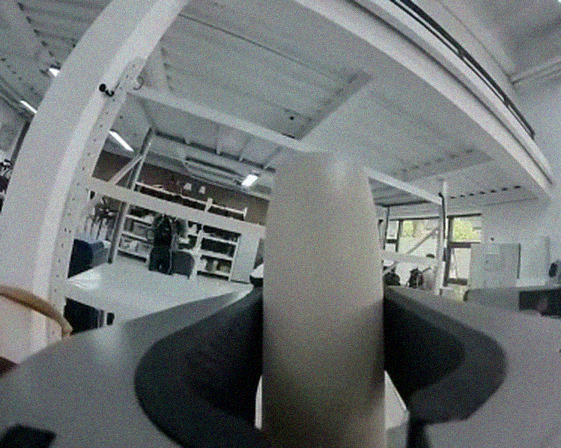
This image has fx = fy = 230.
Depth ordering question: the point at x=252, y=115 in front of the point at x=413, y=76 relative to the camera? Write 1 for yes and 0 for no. 0
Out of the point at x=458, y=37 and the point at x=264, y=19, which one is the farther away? point at x=458, y=37
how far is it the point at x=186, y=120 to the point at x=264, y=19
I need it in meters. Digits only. 0.79
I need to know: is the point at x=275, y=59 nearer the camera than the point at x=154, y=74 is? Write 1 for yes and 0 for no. 1
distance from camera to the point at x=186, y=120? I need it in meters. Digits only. 0.98
